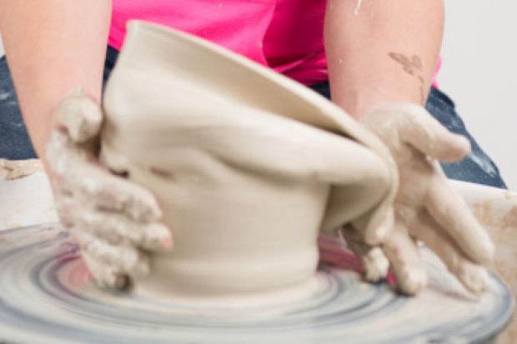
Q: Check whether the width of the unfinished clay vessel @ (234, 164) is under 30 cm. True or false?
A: True
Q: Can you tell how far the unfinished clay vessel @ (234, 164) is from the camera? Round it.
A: Somewhere near 0.99 m.
